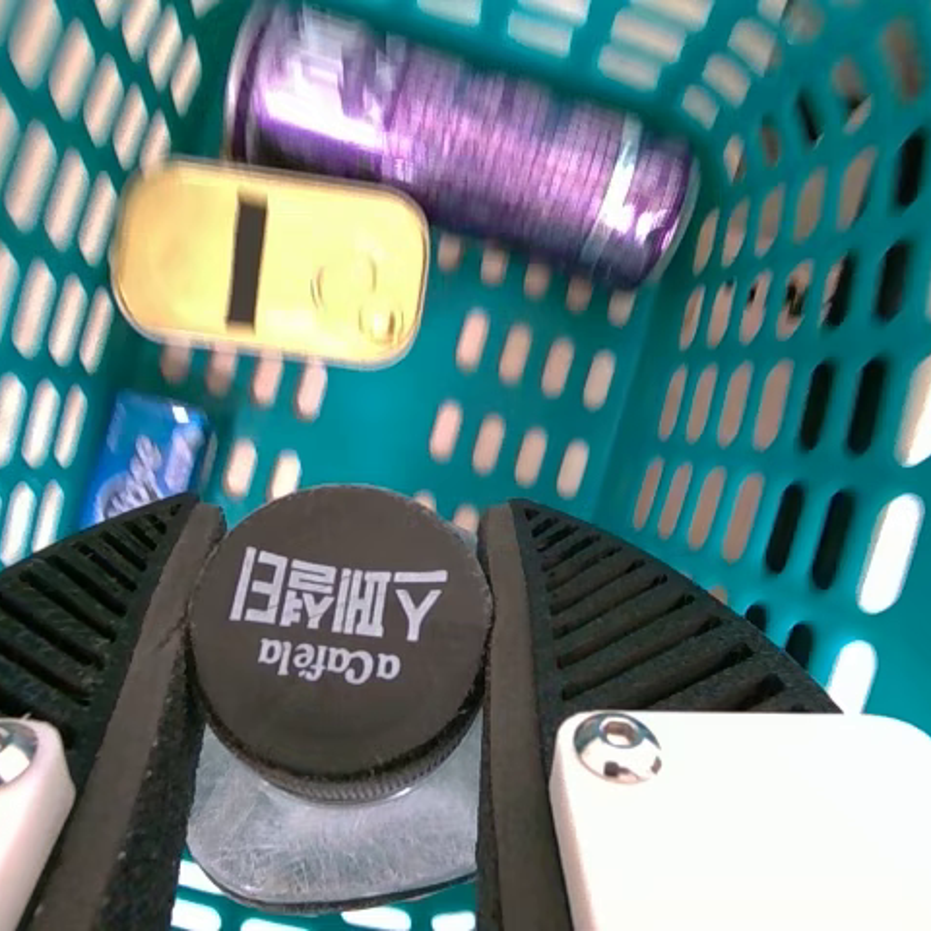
**Question:** What is the longest measurement of the gold tin?
[A] 21 cm
[B] 10 cm
[C] 96 cm
[D] 45 cm
**Answer:** B

**Question:** What is the longest measurement of the purple can?
[A] 4 cm
[B] 15 cm
[C] 7 cm
[D] 2 cm
**Answer:** B

**Question:** How wide is the gold tin where the fingers would close on it?
[A] 6 cm
[B] 13 cm
[C] 28 cm
[D] 60 cm
**Answer:** A

**Question:** How far is the gold tin near (235, 256) to the purple can near (567, 183)?
[A] 3 cm
[B] 21 cm
[C] 11 cm
[D] 6 cm
**Answer:** C

**Question:** Measure the width of the purple can from the image.
[A] 5 cm
[B] 3 cm
**Answer:** A

